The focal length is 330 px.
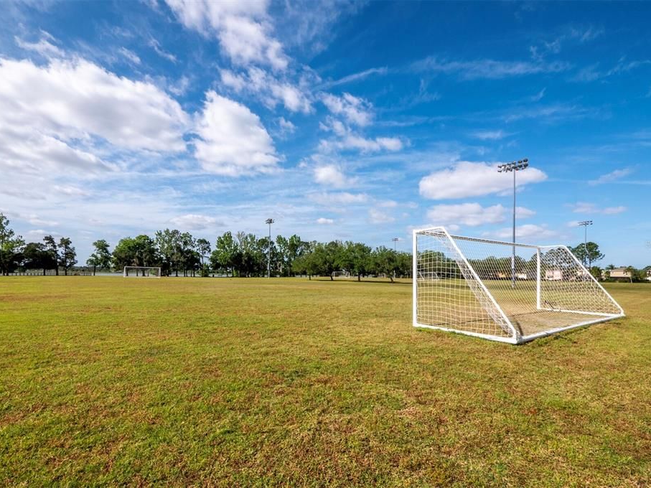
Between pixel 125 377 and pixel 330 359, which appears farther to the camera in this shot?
pixel 330 359

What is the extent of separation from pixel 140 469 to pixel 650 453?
416 centimetres

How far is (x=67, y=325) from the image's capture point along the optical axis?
790 centimetres

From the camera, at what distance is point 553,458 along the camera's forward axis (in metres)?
2.75

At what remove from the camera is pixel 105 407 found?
3.42m

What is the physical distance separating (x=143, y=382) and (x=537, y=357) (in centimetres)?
631

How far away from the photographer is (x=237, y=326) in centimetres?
819

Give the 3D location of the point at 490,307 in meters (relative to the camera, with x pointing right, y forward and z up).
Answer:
(4.59, 9.30, -1.79)

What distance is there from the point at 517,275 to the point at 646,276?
82.6 m

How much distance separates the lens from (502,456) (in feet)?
9.06

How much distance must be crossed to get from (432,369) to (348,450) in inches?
103

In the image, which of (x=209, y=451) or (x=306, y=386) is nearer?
(x=209, y=451)

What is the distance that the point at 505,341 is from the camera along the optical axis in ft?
22.9

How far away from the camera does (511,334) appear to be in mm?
7618

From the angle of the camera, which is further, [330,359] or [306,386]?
[330,359]

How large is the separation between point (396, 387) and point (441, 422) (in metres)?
0.94

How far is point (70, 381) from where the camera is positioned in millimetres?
4145

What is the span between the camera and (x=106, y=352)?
18.1 feet

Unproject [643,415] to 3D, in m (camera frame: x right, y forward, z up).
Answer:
(3.37, 3.58, -1.83)

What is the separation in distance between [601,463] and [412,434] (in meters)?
1.47

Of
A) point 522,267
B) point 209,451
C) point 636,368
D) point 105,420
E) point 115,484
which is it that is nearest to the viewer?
point 115,484

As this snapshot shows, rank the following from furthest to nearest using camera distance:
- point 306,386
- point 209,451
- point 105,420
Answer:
point 306,386, point 105,420, point 209,451

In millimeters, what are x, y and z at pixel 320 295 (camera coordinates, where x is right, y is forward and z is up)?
(-322, 19617, -3090)
